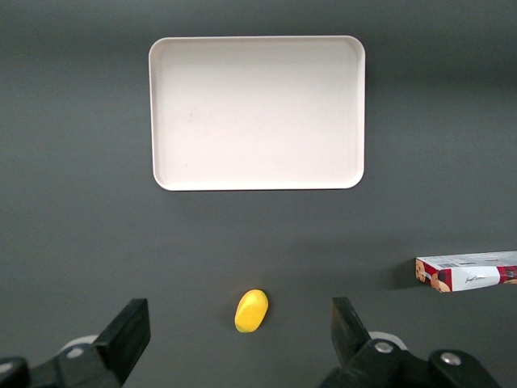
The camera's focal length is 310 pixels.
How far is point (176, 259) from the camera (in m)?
0.574
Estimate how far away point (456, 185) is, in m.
0.562
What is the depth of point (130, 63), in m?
0.543
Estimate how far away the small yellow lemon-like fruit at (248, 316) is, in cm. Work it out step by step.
Physical span ≈ 7.7 cm
Endpoints: (241, 331), (261, 290)
Span in the image = √((261 - 241)² + (331 - 290)²) = 46 px
Depth = focal length × physical span / span in the image = 310 × 7.7 / 46 = 51.9 cm
